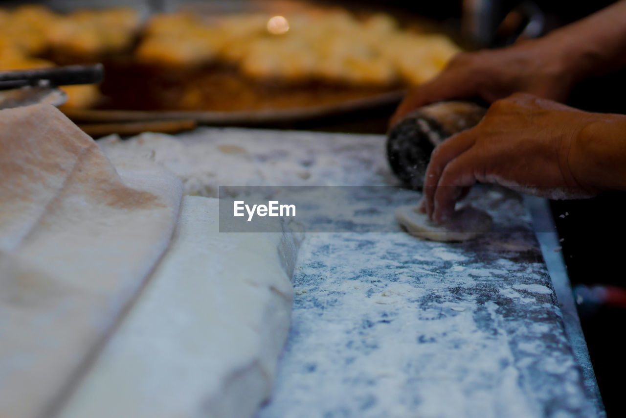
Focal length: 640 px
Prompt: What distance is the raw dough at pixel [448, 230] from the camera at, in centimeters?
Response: about 56.9cm

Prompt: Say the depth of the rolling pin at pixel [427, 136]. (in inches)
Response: about 24.2in

